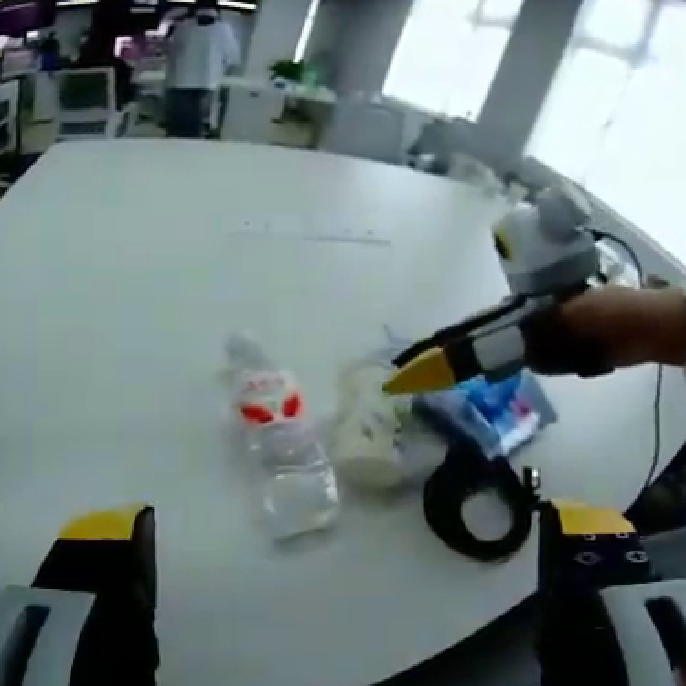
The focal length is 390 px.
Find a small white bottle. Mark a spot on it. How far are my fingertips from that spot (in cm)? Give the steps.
Where the fingertips would meet: pixel (325, 492), depth ≈ 12.4 cm
Small white bottle: pixel (302, 502), depth ≈ 25.5 cm
Ahead = object depth - fingertip depth = 25.5 - 12.4 = 13.1 cm
Right of the fingertips ≈ -1.9 cm
Down from the fingertips ≈ 6.1 cm
Distance = √(ahead² + right² + down²) = √(13.1² + (-1.9)² + 6.1²) = 14.6 cm
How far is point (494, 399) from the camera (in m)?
0.348
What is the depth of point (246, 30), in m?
4.201
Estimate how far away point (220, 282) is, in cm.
45.8
